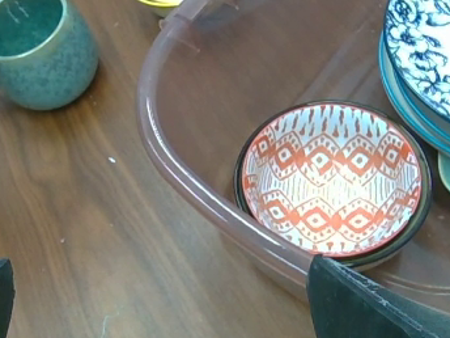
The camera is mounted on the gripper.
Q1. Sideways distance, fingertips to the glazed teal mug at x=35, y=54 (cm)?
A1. 11.2cm left

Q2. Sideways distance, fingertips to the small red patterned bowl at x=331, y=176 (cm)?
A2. 13.0cm right

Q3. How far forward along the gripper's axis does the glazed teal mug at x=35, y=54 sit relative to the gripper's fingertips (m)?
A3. approx. 0.311m

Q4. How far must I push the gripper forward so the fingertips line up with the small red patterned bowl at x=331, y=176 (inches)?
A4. approx. 7.5in

